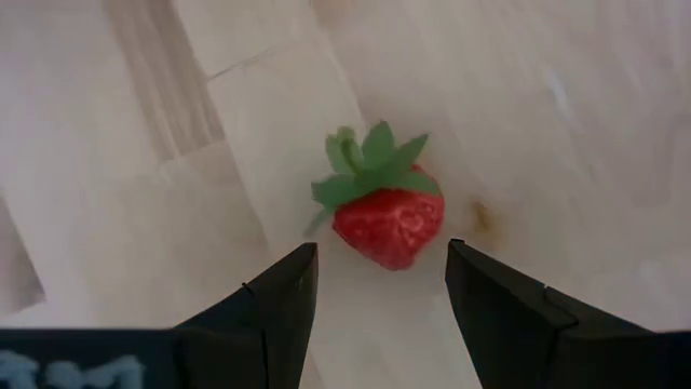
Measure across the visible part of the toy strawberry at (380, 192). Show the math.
Actual size ≈ 3.9 cm
Opposite edges: (329, 176), (443, 213)
Size in pixels = sqrt((443 - 329)^2 + (213 - 176)^2) = 120 px
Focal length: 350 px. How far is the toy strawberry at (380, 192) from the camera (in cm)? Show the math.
Distance = focal length * actual size / size in pixels = 350 * 3.9 / 120 = 11.4 cm
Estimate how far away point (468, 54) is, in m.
0.108
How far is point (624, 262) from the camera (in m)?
0.109
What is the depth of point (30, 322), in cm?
13.7
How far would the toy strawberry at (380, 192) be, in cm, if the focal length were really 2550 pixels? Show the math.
Distance = focal length * actual size / size in pixels = 2550 * 3.9 / 120 = 82.9 cm
